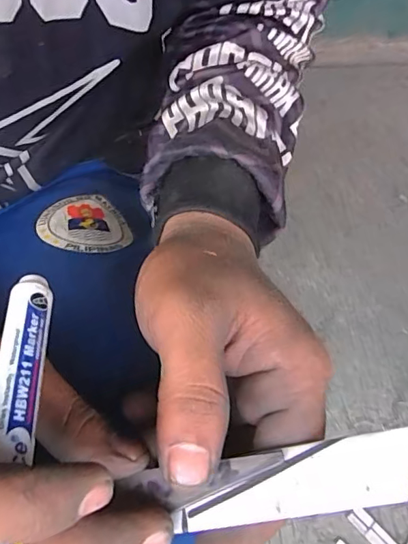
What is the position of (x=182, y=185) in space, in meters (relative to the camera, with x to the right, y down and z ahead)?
(-0.010, -0.039, 0.222)

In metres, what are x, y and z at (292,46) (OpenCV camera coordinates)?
(0.048, -0.126, 0.281)

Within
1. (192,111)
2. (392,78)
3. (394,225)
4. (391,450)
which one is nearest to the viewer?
(391,450)

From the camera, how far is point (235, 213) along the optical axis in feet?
0.710

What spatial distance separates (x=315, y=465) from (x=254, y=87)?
0.618 ft

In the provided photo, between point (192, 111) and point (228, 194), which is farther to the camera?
point (192, 111)

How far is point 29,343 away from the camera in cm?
15.5

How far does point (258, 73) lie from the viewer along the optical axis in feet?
0.833

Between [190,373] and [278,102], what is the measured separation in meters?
0.175

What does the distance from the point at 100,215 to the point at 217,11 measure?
0.442 ft

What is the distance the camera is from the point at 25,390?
0.143 meters

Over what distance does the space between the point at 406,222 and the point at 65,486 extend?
82.9 cm

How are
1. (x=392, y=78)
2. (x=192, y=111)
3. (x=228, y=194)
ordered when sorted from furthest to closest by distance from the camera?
(x=392, y=78) > (x=192, y=111) > (x=228, y=194)

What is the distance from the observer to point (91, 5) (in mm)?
202

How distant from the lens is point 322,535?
1.982 feet

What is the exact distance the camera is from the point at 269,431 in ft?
0.523

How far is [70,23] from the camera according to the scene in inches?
7.97

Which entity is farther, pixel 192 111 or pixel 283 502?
pixel 192 111

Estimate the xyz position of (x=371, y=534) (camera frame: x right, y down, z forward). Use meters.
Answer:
(0.208, 0.330, 0.609)

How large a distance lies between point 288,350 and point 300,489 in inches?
1.71

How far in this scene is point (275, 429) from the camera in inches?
6.23

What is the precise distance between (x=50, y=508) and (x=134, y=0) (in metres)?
0.195

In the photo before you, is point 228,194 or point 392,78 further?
point 392,78
